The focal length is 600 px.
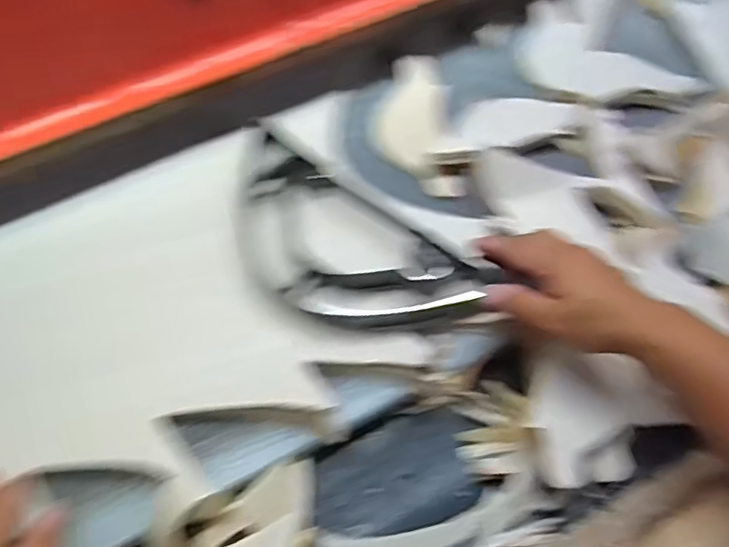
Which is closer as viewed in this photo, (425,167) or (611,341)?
(611,341)

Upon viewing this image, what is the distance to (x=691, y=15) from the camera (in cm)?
63.7

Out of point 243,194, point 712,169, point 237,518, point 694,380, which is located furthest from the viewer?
point 712,169

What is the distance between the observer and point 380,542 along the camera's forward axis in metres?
0.46

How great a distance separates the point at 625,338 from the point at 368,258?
0.20 metres

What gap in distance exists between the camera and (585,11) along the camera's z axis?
649mm

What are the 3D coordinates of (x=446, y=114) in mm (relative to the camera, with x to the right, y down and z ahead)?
(83, -162, 611)

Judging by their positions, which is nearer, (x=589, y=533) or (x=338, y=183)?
(x=589, y=533)

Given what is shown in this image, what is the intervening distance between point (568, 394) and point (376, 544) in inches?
7.45

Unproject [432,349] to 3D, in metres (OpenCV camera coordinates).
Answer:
(0.053, 0.059, 0.466)

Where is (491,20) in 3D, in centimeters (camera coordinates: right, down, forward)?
(13.5, -26.9, 63.6)

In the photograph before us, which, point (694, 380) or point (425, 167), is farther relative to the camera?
point (425, 167)

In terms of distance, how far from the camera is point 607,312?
0.43m

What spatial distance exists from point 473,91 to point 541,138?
88 mm

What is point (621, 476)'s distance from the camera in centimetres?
44.6

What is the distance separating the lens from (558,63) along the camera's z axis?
24.84 inches

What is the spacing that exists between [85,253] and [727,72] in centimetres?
67.3

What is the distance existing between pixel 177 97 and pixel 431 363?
1.036 ft

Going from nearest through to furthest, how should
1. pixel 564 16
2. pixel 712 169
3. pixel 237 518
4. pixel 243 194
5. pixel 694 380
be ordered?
1. pixel 694 380
2. pixel 237 518
3. pixel 243 194
4. pixel 712 169
5. pixel 564 16

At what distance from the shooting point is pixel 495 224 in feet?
1.75

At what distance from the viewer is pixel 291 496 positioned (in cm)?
46.4

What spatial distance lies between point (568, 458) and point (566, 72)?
1.324 feet

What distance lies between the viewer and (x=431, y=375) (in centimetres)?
46.8
